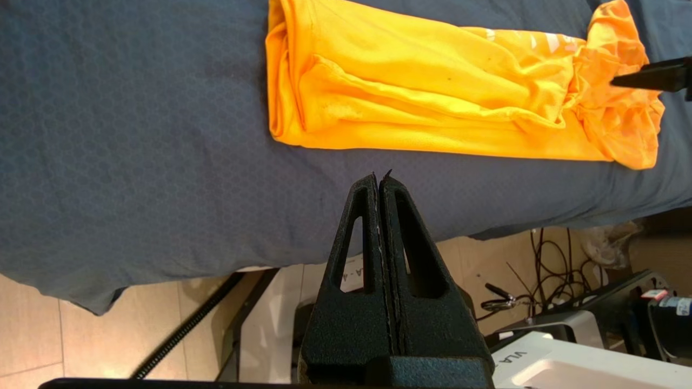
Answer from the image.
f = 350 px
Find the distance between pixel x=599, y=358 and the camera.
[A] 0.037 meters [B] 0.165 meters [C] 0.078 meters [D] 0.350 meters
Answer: [D]
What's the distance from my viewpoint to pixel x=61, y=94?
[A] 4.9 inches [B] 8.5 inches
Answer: [B]
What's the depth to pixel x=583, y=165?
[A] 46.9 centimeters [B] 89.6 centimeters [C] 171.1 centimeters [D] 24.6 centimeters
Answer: [A]
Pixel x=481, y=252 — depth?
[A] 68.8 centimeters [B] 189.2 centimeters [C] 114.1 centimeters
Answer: [C]
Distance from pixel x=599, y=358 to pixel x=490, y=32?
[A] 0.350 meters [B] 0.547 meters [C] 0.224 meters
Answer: [A]
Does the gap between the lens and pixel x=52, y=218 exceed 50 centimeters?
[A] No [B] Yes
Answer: [A]
